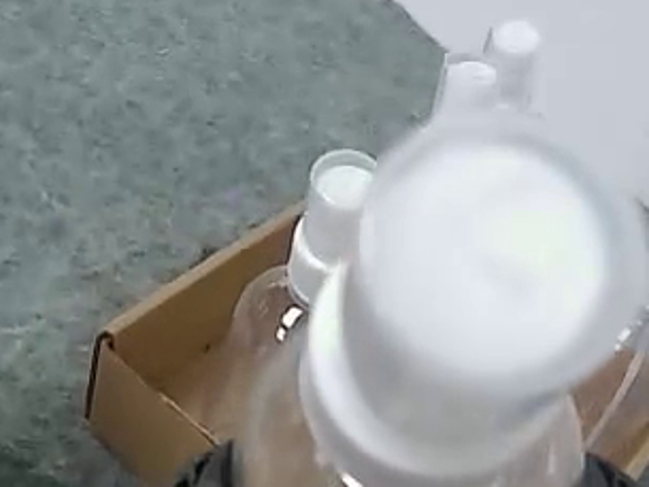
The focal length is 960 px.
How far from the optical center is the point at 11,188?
1.277 feet

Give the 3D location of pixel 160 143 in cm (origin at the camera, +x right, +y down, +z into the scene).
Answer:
(-7.1, -4.3, 43.1)

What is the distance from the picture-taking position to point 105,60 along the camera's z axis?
0.46 meters

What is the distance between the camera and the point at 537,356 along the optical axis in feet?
0.22

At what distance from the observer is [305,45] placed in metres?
0.51

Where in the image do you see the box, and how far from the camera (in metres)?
[145,379], 0.326 metres

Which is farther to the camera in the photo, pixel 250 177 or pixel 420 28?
pixel 420 28

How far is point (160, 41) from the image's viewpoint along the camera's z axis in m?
0.48

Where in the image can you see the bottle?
(411,434)

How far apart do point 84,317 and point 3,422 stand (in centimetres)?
4.9

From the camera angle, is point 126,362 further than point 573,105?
No

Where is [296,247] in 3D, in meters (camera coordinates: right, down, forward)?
(-0.007, 0.001, 0.238)

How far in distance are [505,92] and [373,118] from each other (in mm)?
206

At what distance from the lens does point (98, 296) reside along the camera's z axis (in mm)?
362

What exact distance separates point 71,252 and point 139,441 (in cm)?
9.6

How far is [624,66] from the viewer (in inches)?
18.95

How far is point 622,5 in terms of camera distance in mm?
469

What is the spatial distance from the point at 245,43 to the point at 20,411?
0.799 ft

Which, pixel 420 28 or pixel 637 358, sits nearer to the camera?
pixel 637 358
